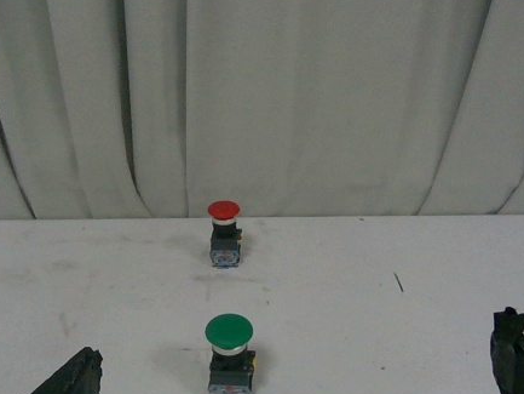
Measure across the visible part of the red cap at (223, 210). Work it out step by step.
Actual span ≈ 3.8 cm
Opposite edges: (207, 210), (240, 210)
Span in the image = 240 - 207 = 33 px
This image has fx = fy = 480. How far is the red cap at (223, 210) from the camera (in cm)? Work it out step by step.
Distance = focal length · actual span / span in the image = 480 · 3.8 / 33 = 55.3 cm
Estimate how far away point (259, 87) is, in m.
0.583
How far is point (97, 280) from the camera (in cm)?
57.5
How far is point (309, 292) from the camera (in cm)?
55.1
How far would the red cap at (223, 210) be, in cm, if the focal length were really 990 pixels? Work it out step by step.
Distance = focal length · actual span / span in the image = 990 · 3.8 / 33 = 114.0 cm
